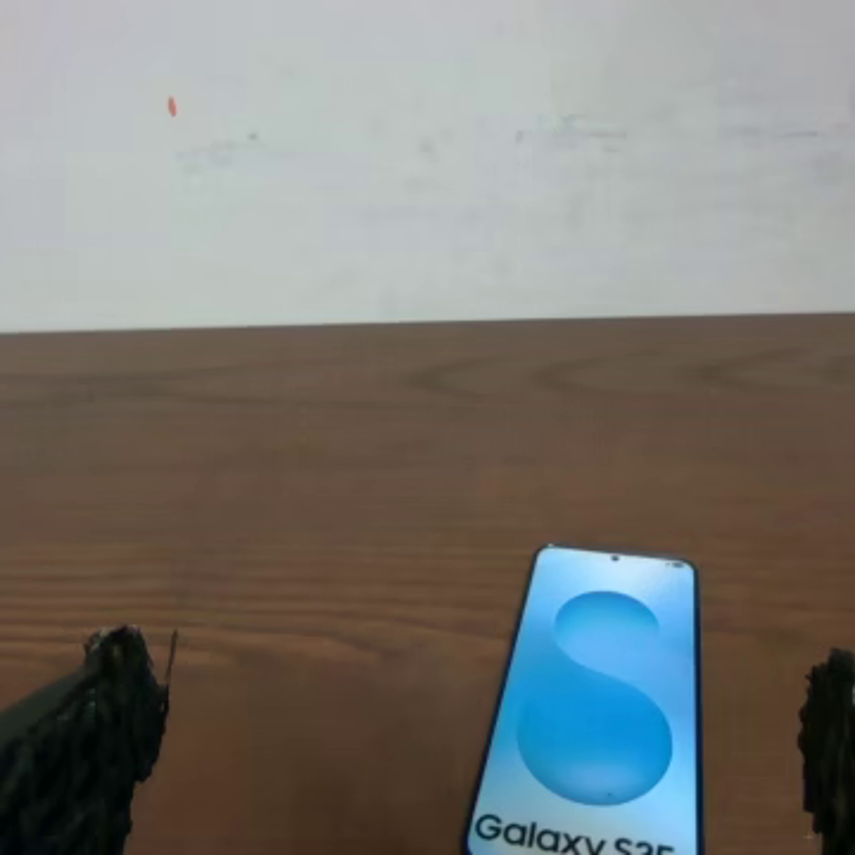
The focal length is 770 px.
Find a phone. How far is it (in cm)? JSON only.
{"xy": [587, 792], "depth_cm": 25.6}
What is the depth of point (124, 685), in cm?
9.4
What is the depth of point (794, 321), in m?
0.60
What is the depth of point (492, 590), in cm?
35.3
